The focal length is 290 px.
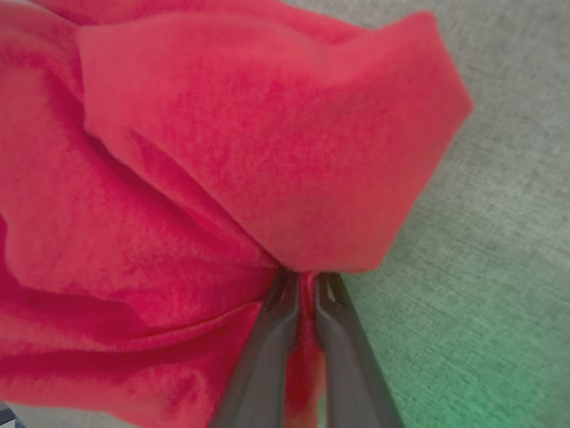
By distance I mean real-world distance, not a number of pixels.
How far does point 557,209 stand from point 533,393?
0.176 ft

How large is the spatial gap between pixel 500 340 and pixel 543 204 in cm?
4.2

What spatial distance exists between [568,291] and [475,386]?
38 millimetres

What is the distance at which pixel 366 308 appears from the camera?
0.305ft

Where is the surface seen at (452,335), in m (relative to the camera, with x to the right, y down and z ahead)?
(0.050, 0.037, 0.086)

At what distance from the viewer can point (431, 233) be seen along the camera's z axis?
87mm

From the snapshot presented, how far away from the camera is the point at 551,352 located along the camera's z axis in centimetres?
7.8

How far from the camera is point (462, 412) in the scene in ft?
0.28

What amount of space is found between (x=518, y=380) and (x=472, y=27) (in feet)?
0.35

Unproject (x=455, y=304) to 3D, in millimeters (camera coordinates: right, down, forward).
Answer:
(51, 27, 85)

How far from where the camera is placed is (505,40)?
0.268 ft

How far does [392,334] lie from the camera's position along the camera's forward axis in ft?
0.30

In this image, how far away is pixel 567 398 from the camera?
0.08 metres

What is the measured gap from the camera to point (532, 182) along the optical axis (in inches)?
3.14

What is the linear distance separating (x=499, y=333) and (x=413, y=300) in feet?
0.08

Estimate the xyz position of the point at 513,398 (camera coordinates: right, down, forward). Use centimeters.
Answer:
(6.7, 5.4, 8.0)

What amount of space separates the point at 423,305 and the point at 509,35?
0.09 metres

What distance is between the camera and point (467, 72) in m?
0.08
